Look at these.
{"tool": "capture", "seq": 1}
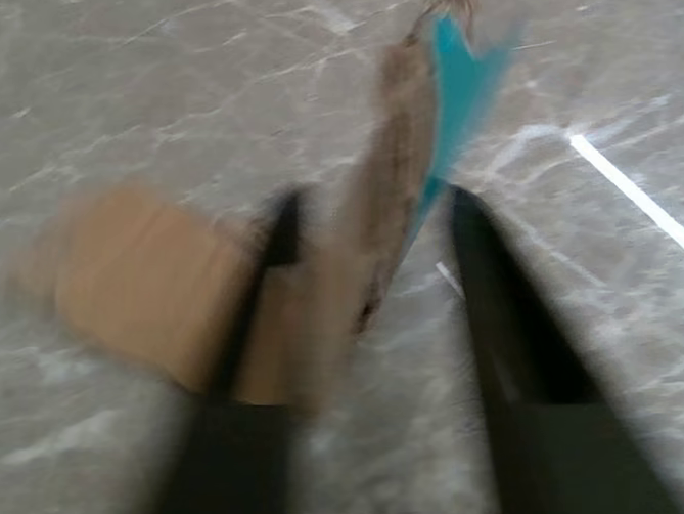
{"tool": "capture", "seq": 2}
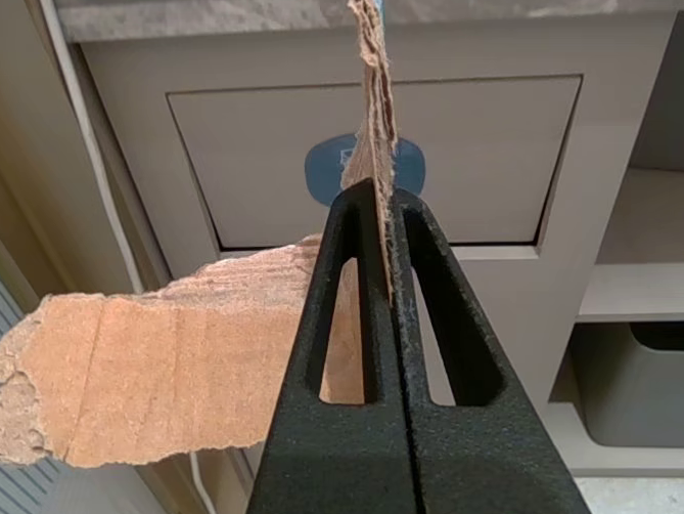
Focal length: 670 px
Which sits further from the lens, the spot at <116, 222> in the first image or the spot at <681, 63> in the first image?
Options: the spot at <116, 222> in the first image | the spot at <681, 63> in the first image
the spot at <681, 63> in the first image
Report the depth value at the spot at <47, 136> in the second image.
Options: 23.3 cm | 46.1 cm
46.1 cm
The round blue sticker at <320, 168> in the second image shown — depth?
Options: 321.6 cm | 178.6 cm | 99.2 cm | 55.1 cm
55.1 cm
